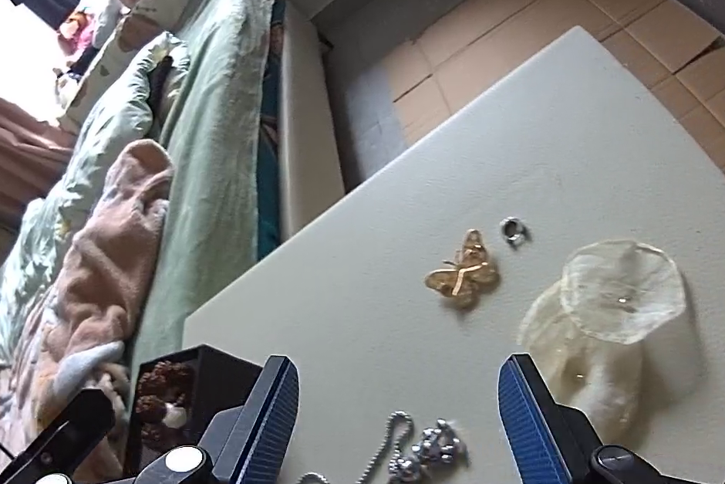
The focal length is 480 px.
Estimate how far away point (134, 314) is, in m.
0.520
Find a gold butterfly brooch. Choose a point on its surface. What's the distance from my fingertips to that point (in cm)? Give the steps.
Where the fingertips would meet: pixel (399, 378), depth ≈ 12.9 cm
Gold butterfly brooch: pixel (463, 277), depth ≈ 25.0 cm
Ahead = object depth - fingertip depth = 25.0 - 12.9 = 12.1 cm
Right of the fingertips ≈ 3.5 cm
Down from the fingertips ≈ -2.1 cm
Straight-line distance = √(ahead² + right² + down²) = √(12.1² + 3.5² + (-2.1)²) = 12.8 cm
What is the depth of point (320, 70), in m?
1.274
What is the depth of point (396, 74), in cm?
124.9
